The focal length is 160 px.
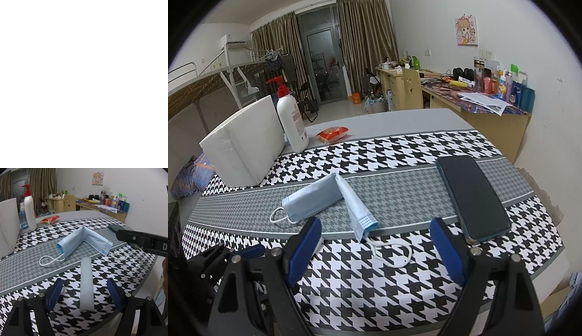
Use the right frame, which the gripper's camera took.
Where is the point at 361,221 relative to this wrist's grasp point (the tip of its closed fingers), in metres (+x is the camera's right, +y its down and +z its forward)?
(-0.016, 0.013, 0.038)

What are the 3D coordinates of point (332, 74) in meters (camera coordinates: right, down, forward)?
(-1.014, -2.443, 3.142)

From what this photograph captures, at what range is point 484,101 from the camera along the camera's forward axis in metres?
0.56

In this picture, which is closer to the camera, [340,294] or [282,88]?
[340,294]

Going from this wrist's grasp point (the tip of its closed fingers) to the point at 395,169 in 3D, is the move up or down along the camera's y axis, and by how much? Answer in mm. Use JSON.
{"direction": "up", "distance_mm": 49}

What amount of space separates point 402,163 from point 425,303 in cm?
22.6

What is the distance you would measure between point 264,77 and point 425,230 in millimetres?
4464

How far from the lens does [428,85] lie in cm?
81.3

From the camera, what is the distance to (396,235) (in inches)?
7.19

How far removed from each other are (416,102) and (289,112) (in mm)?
920

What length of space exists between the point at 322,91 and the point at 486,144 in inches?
158.53

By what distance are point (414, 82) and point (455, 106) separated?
0.47m

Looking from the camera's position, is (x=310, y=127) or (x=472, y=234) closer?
(x=472, y=234)

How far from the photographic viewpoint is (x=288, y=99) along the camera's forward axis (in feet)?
0.94

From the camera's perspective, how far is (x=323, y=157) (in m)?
0.33

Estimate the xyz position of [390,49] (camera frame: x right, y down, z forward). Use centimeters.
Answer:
(34.7, -282.4, 267.4)

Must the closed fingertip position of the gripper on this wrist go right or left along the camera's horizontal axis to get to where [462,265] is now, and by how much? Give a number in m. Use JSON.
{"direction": "right", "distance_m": 0.043}

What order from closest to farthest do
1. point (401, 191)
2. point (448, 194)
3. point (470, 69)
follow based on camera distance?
point (448, 194) → point (401, 191) → point (470, 69)

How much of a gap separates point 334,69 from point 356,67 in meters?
0.58

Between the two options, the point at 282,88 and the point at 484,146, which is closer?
the point at 282,88

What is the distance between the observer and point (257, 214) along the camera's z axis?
22.8 cm

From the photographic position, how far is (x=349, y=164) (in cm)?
29.9

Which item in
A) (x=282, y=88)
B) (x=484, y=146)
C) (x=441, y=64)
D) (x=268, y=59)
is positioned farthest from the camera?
(x=268, y=59)

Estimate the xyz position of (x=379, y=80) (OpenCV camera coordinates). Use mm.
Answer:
(77, -1817, 2654)

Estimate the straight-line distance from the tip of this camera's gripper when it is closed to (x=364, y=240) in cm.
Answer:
7.0

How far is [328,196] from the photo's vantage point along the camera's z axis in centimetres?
21.5

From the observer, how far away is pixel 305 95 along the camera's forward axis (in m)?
2.74
